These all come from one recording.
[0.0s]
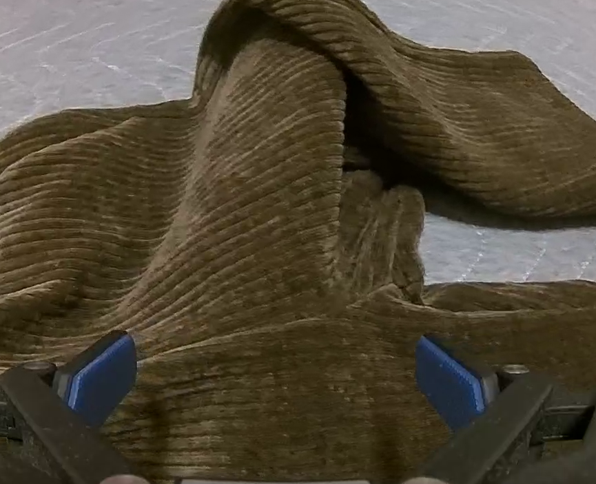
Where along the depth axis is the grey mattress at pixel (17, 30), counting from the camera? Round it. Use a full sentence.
The grey mattress at pixel (17, 30) has a depth from the camera of 17 inches.
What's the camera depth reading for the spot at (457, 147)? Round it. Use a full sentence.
The camera sees the spot at (457, 147) at a depth of 12 inches.
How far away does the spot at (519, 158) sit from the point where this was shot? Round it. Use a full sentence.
From the lens, the spot at (519, 158) is about 13 inches away.
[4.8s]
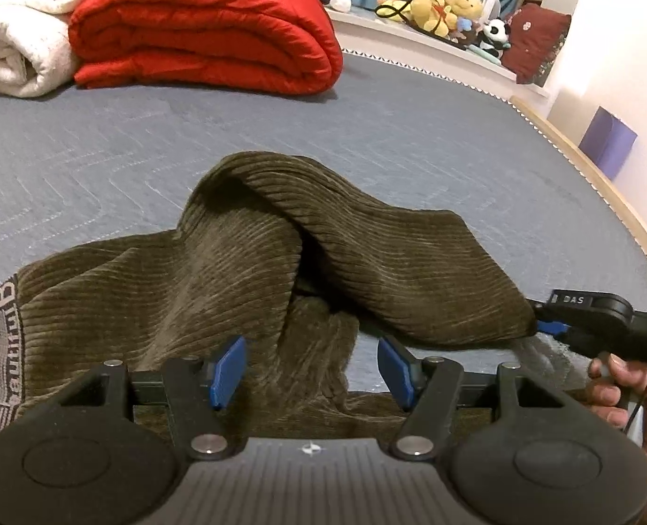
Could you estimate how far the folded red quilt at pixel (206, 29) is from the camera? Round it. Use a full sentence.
The folded red quilt at pixel (206, 29) has a depth from the camera of 21 inches.
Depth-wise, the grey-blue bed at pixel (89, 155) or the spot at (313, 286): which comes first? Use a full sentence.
Between the spot at (313, 286) and the grey-blue bed at pixel (89, 155), the nearer to the camera turns out to be the spot at (313, 286).
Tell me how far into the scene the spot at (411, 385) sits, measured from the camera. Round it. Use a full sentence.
The distance between the lens and the spot at (411, 385) is 4 inches.
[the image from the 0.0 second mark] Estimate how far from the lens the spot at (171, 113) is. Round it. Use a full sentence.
The distance from the camera to the spot at (171, 113) is 14 inches.
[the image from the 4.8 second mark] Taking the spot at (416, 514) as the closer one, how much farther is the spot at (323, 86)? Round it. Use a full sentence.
Along the optical axis, the spot at (323, 86) is offset behind the spot at (416, 514) by 24 inches.
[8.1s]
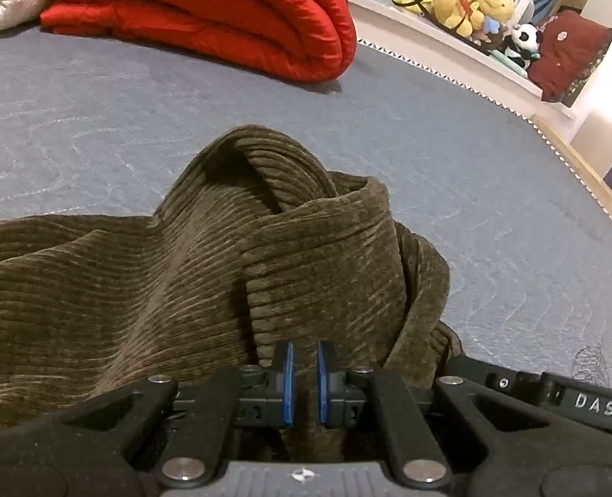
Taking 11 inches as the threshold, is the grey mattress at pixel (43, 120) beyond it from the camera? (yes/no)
Yes
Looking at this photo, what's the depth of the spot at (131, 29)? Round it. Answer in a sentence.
The distance from the camera to the spot at (131, 29) comes out to 24 inches.
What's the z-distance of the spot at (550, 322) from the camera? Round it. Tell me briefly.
The spot at (550, 322) sits 17 inches from the camera.
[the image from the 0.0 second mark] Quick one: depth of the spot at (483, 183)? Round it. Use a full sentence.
The range from the camera to the spot at (483, 183) is 12 inches.
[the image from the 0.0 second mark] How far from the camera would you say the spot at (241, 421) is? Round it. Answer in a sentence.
The distance from the camera to the spot at (241, 421) comes out to 8 inches.
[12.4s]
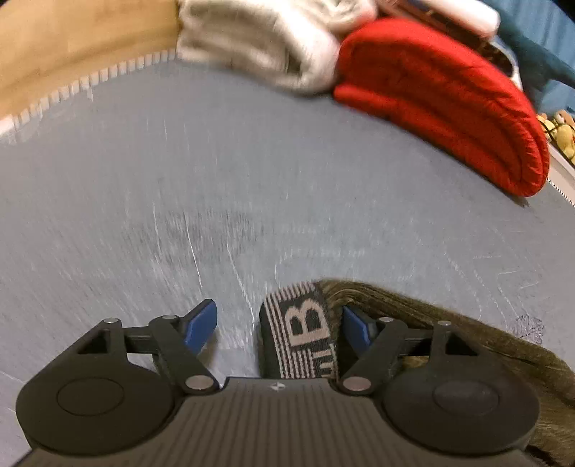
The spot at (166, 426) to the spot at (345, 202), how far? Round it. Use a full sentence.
The segment joining the spot at (166, 426) and the spot at (345, 202) has a length of 13 inches.
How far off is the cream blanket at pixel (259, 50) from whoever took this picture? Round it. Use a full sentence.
The distance from the camera to the cream blanket at pixel (259, 50) is 23 inches.
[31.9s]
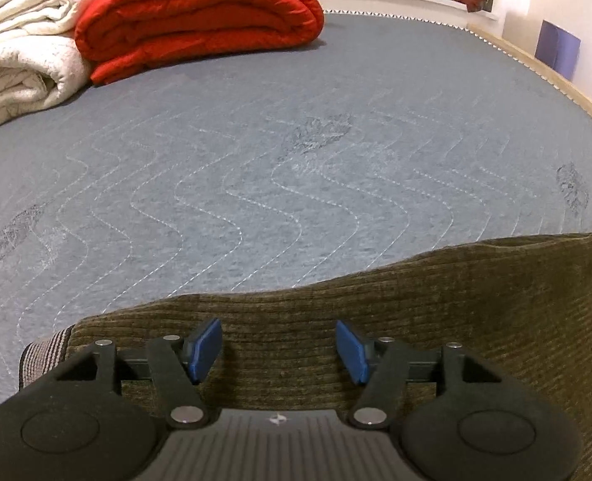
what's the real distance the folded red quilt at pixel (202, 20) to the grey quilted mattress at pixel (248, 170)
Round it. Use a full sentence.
The vector from the folded red quilt at pixel (202, 20) to the grey quilted mattress at pixel (248, 170) has a length of 19 inches.
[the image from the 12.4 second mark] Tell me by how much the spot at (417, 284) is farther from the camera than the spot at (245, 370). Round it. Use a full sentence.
The spot at (417, 284) is farther from the camera than the spot at (245, 370) by 3 inches.
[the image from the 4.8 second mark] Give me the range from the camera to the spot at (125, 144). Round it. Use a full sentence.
The distance from the camera to the spot at (125, 144) is 18 inches.
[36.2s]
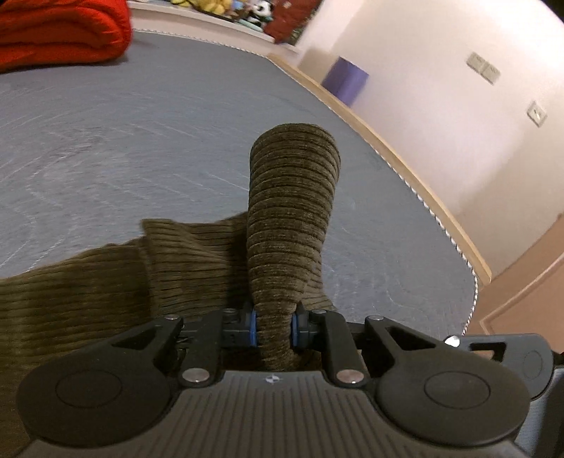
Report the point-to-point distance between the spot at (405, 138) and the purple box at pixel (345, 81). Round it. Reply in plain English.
Straight-line distance, the spot at (405, 138) to the purple box at pixel (345, 81): 17 inches.
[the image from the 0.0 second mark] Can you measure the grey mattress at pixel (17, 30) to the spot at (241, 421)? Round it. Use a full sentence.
The straight-line distance between the grey mattress at pixel (17, 30) and the spot at (241, 421) is 18 inches.
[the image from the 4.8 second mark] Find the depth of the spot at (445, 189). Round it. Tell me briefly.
The depth of the spot at (445, 189) is 21 inches.
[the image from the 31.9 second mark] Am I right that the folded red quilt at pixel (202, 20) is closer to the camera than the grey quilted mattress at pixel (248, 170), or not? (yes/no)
No
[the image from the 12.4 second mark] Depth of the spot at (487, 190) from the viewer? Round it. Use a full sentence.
Relative to the camera, the spot at (487, 190) sits at a depth of 18 inches.
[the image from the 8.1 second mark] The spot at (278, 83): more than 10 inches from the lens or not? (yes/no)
Yes
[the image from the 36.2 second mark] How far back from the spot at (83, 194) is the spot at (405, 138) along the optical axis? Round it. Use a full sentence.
Along the optical axis, the spot at (405, 138) is offset behind the spot at (83, 194) by 35 inches.
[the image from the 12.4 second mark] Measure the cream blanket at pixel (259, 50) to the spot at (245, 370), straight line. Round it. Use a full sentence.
The distance from the cream blanket at pixel (259, 50) to the spot at (245, 370) is 28 inches.
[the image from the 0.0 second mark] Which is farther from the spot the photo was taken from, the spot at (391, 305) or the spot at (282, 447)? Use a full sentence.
From the camera's viewpoint, the farther of the spot at (391, 305) and the spot at (282, 447) is the spot at (391, 305).
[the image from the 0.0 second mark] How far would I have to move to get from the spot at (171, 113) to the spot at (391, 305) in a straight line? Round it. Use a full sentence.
The vector from the spot at (171, 113) to the spot at (391, 305) has a length of 8 inches.
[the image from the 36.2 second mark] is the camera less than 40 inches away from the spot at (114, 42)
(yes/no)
Yes
